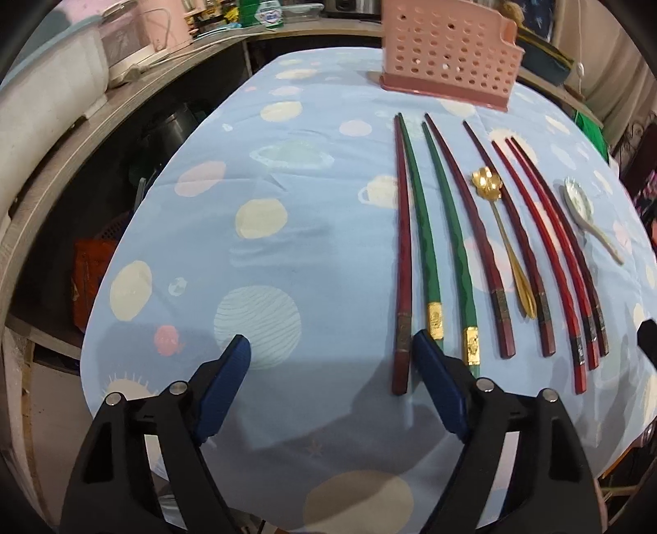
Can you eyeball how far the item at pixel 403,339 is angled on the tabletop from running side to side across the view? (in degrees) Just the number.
82
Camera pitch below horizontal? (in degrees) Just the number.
62
